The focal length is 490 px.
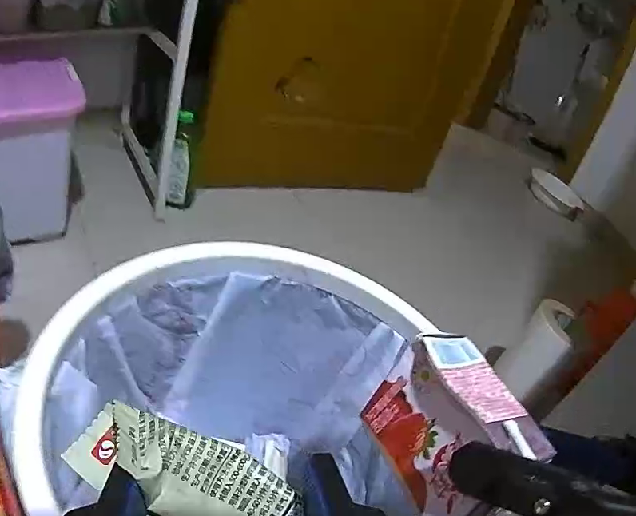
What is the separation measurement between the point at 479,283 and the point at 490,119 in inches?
71.30

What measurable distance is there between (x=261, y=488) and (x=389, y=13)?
1.292 metres

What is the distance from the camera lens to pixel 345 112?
1.316m

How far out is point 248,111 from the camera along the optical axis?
3.839ft

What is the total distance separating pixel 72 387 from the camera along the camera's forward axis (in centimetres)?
20.3

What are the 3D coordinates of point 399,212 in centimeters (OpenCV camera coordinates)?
(25.5, -14.6, 152.5)

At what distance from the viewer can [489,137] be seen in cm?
277.3

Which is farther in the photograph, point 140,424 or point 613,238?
point 613,238

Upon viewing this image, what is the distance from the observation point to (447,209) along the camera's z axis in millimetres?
1672

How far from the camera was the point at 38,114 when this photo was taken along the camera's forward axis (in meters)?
0.731

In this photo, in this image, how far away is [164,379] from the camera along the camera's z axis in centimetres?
30.7

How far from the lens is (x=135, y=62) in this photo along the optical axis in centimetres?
121.6

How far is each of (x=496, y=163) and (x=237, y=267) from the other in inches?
92.77

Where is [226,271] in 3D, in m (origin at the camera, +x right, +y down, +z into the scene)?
(-0.055, 0.008, 0.292)

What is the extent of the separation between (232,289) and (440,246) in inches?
48.13

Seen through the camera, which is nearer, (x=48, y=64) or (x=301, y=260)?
(x=301, y=260)

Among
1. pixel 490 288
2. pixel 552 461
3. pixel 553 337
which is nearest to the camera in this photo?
pixel 552 461

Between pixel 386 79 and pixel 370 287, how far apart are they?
114.7 cm

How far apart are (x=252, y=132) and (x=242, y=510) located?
1172 millimetres

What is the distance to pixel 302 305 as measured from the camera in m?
0.315

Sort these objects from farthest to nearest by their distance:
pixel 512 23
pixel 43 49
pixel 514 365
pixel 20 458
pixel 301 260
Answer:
pixel 512 23
pixel 43 49
pixel 514 365
pixel 301 260
pixel 20 458

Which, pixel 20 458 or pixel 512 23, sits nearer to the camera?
pixel 20 458

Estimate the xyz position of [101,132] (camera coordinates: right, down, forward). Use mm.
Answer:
(-630, -397, 1346)
